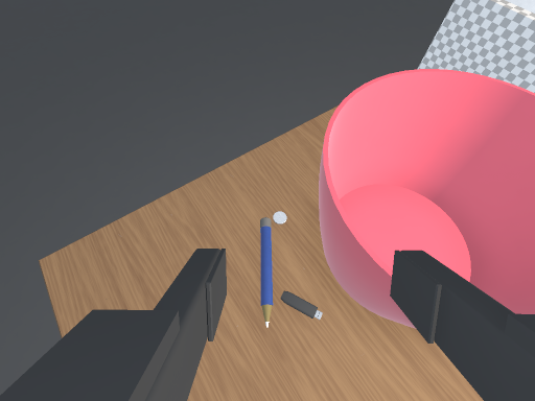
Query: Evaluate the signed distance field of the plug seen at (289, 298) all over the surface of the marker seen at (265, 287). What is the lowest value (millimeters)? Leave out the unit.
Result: 9
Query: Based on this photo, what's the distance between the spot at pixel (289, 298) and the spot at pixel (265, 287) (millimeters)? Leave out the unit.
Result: 29
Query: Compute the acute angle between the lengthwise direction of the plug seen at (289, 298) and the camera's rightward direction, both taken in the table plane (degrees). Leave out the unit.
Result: 28
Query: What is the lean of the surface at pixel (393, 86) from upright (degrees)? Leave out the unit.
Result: 5
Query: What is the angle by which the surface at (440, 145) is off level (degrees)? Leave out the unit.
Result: 79
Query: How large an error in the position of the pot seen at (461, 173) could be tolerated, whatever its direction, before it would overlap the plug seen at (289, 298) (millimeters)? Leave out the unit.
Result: 36
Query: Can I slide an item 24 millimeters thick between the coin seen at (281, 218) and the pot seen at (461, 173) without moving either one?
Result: Yep.
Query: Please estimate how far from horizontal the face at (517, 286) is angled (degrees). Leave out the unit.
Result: 77
